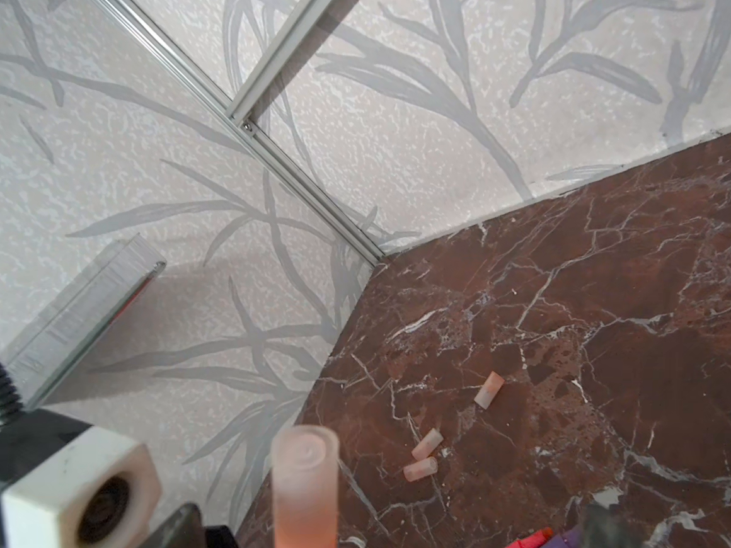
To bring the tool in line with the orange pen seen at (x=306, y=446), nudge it left.
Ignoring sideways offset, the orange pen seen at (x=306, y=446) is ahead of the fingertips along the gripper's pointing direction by 1 centimeter.
